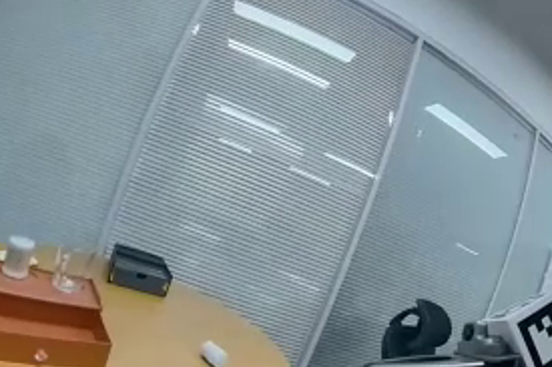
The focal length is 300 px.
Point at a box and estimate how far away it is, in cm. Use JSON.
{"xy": [141, 271], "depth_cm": 96.4}
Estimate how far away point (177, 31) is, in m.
1.263
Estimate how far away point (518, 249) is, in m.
1.619
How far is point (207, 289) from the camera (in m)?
1.350
